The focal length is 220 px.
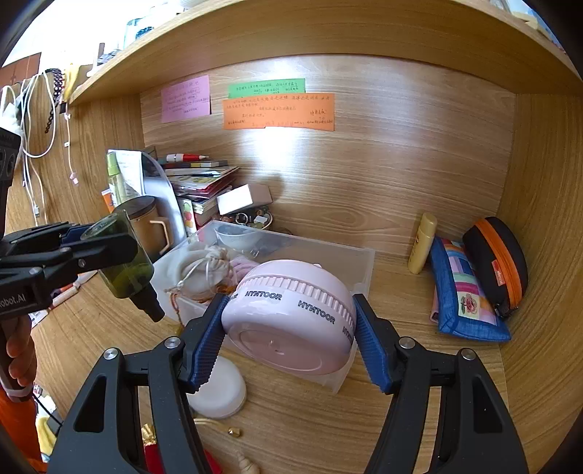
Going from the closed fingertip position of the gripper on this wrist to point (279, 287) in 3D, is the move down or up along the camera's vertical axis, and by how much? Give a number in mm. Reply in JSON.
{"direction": "up", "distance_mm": 19}

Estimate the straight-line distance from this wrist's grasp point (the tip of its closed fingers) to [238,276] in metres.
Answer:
0.198

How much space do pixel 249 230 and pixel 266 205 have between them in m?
0.115

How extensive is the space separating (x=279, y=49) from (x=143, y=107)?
0.395 meters

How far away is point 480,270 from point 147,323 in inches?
18.28

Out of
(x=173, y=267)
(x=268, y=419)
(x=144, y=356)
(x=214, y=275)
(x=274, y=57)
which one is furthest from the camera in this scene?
(x=274, y=57)

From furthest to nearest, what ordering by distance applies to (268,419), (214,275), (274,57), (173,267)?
1. (274,57)
2. (214,275)
3. (173,267)
4. (268,419)

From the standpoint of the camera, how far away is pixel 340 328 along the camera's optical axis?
8.1 centimetres

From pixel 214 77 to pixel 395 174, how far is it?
0.376 m

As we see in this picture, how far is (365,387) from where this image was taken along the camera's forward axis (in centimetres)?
19.4

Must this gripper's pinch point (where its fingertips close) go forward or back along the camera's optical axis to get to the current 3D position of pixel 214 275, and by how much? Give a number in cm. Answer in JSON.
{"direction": "forward", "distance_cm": 10.9}

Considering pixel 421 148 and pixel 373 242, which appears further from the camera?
pixel 373 242

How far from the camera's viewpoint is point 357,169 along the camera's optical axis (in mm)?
345

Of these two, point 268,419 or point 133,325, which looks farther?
point 133,325

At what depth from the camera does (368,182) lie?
1.149 feet

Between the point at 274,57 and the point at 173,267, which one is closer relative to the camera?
the point at 173,267

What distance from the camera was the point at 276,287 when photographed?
0.086 meters

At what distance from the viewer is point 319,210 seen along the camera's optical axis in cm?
40.5

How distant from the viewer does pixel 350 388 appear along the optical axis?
195 millimetres

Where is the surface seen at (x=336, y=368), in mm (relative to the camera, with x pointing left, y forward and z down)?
(-22, 91, 58)

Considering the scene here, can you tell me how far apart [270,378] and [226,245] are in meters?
0.239

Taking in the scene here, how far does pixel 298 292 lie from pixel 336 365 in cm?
4.1

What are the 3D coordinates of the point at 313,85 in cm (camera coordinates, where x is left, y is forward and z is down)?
(-4.0, 29.3, -25.0)

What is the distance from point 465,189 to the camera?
28.3 centimetres

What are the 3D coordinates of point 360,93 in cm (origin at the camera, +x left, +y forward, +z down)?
(-11.1, 27.7, -22.9)

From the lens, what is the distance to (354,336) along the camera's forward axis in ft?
0.323

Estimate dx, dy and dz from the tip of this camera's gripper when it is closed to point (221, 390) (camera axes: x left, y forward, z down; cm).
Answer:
(6.2, 4.0, 10.0)
